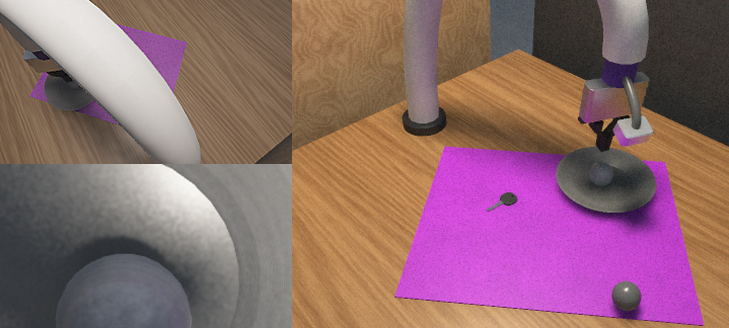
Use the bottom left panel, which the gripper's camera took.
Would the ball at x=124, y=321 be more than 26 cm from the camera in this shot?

no

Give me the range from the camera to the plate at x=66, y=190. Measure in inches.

I'd estimate 6.0 in.

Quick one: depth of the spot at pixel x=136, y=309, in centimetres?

The spot at pixel x=136, y=309 sits about 12.3 cm away.

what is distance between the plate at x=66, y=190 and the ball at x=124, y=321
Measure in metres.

Around 0.054 m, point to point.

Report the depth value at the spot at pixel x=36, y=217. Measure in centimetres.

It's about 15.5 cm away.

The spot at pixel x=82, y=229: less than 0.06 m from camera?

no

